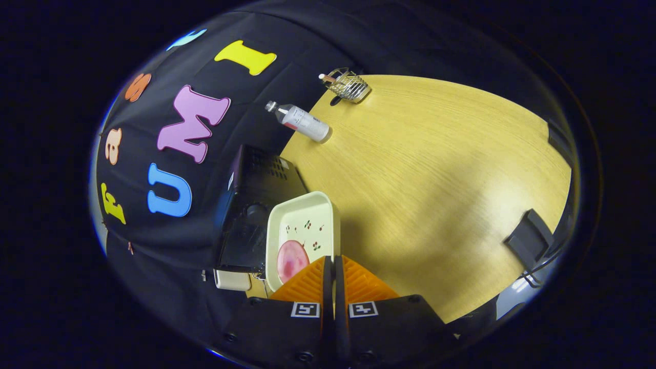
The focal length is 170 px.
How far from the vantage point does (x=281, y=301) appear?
2.62 inches

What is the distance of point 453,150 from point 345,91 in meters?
0.31

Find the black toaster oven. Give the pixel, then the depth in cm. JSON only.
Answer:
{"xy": [251, 205], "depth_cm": 26.0}

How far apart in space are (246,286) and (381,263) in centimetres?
64.7

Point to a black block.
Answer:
[530,238]

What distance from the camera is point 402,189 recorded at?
260mm

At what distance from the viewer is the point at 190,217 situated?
69.6 centimetres

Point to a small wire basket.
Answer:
[348, 85]

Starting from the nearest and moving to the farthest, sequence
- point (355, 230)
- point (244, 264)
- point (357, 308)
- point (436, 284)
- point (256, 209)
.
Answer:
point (357, 308) → point (436, 284) → point (256, 209) → point (355, 230) → point (244, 264)

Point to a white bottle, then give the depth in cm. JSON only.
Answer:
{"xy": [301, 122], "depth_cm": 37.7}

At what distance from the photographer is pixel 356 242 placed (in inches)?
11.70

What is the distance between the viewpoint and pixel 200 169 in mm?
615

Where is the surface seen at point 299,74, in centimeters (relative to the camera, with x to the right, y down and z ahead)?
(-15.4, -61.7, 57.6)

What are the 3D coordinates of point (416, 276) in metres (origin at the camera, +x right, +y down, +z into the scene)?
(0.126, 0.147, 0.199)

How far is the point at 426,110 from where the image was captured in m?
0.25

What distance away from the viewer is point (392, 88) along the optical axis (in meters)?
0.32

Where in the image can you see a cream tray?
(307, 215)

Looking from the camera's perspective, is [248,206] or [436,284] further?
[248,206]

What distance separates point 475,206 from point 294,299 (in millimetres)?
239

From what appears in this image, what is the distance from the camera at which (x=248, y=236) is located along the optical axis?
309 millimetres

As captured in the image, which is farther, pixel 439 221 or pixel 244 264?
pixel 244 264

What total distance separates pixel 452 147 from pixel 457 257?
0.19 metres

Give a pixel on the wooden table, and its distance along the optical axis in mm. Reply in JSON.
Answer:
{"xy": [435, 169], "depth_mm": 223}
